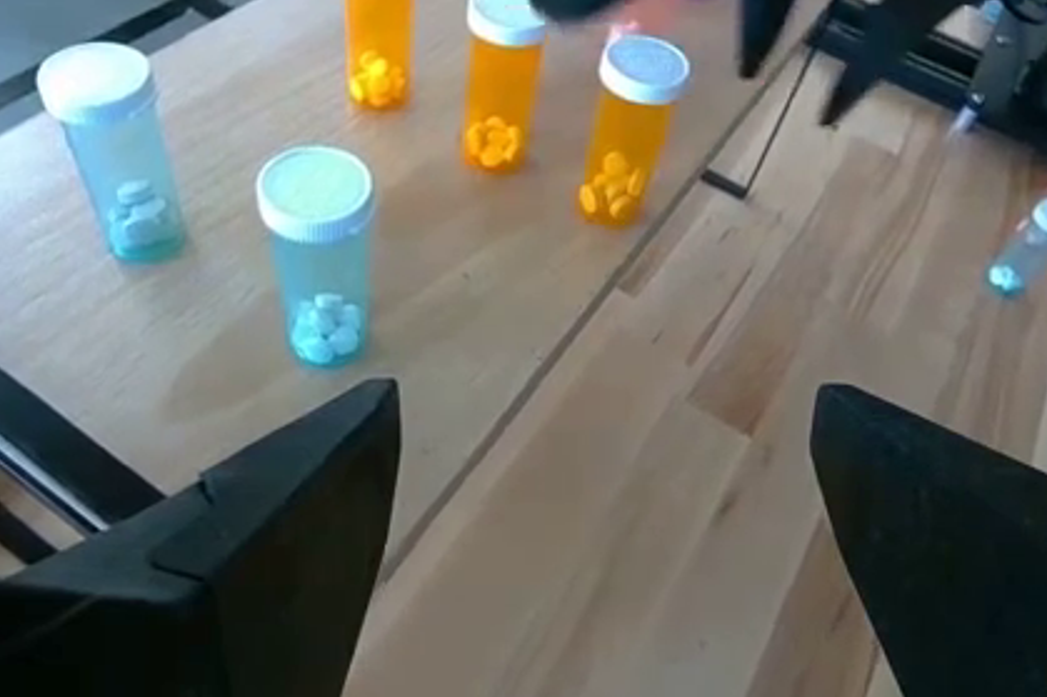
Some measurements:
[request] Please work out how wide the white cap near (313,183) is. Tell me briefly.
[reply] Around 2.6 centimeters, I'd say.
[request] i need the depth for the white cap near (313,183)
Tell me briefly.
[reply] It's roughly 19.1 centimeters from the lens.
